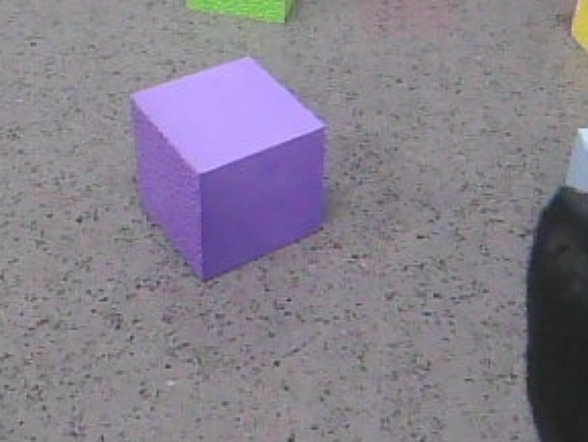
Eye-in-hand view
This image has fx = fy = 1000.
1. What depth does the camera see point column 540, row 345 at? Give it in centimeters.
Close to 11.5 cm.
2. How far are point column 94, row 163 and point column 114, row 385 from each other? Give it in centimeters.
Just about 13.0 cm.
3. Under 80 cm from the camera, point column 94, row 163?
yes
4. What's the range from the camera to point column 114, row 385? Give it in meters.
Around 0.378 m.
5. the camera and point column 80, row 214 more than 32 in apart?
no
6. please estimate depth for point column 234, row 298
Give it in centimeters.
About 41.2 cm.
